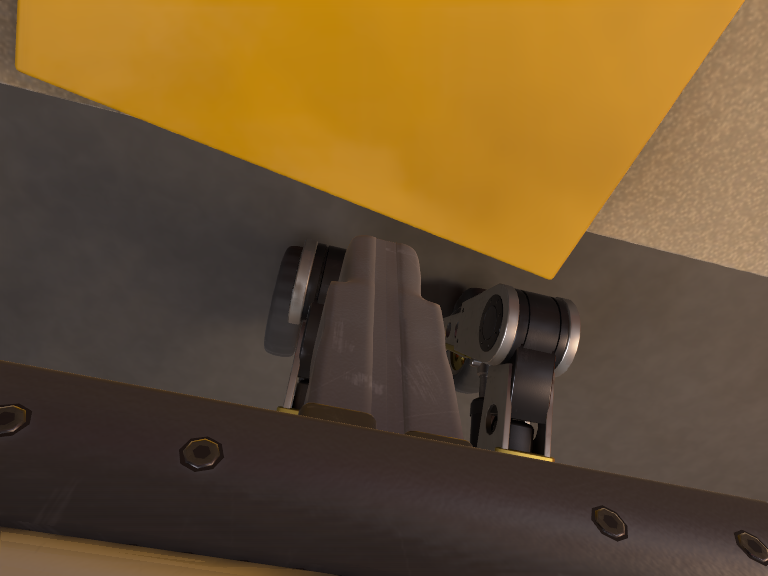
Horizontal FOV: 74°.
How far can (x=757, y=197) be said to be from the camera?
223 mm

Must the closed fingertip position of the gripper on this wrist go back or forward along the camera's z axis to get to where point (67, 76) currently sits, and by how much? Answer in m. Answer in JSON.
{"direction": "forward", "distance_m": 0.024}

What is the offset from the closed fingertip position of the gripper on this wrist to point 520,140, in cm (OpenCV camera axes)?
(5.3, -4.9, 3.6)

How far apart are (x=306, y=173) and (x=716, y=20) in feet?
0.49

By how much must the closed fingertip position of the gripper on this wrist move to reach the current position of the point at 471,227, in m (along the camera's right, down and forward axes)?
(0.038, -0.019, 0.054)

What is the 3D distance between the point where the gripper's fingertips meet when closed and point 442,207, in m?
0.06

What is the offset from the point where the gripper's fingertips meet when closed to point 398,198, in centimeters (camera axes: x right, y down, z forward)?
(0.8, -2.9, 4.8)

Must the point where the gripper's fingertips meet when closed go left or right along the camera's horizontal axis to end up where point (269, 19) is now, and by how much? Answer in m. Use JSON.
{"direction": "left", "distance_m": 0.036}

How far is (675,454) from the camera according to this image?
1.33 metres

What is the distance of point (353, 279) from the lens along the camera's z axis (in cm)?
12.4

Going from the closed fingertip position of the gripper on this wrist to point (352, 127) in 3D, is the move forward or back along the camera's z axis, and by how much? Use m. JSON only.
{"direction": "forward", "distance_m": 0.034}

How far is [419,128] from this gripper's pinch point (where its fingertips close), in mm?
64

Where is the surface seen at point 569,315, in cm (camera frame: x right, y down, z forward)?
(21.5, 3.2, 58.7)

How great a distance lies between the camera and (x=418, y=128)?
18.6 centimetres

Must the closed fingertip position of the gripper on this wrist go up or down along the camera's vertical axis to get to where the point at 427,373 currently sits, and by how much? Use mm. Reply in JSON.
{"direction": "down", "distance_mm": 23}

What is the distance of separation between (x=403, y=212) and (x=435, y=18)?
2.74 inches

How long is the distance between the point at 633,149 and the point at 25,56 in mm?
219

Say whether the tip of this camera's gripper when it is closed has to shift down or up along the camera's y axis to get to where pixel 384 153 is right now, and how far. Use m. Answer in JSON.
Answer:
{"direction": "up", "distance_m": 0.045}

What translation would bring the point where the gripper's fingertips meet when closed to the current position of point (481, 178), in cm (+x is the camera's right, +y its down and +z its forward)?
(4.0, -3.6, 4.4)

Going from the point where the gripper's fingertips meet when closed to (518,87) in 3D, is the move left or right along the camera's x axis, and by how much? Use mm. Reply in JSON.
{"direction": "right", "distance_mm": 50}
